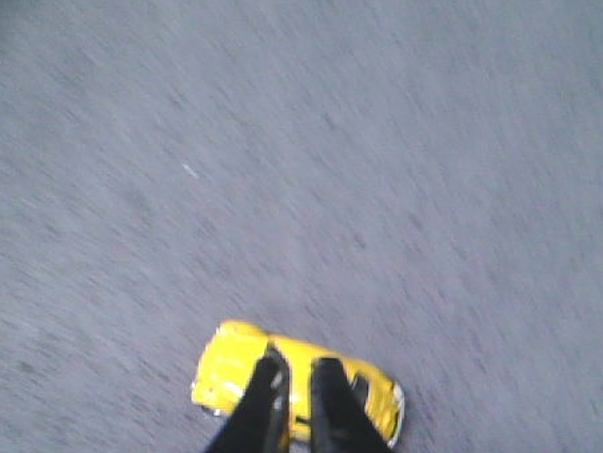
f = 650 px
Find the distance between the spot at pixel <486, 131> and the camera. I need it in cm.
Answer:
approx. 44.2 cm
What's the distance to the spot at pixel <532, 428> from the camera position (cm)?
Answer:
approx. 34.0 cm
Depth of the spot at pixel <371, 226> from the viewer (cm)?
Answer:
approx. 40.8 cm
Measure the straight-line distance from the spot at pixel <582, 36> to the spot at pixel <371, 226>. I need it in cm.
Answer:
approx. 22.5 cm
Okay, the spot at pixel <434, 421> versus the spot at pixel <439, 112>: which one's closer to the camera?
Answer:
the spot at pixel <434, 421>
Please report how much more distance separates the camera from the spot at pixel <582, 36> than from the spot at pixel <28, 269>. I need it in cm.
Answer:
approx. 8.3 cm
I need the actual distance from the spot at pixel <434, 421> to the spot at pixel <486, 131>, not the on-screen one. I need it in cm.
Answer:
approx. 20.0 cm
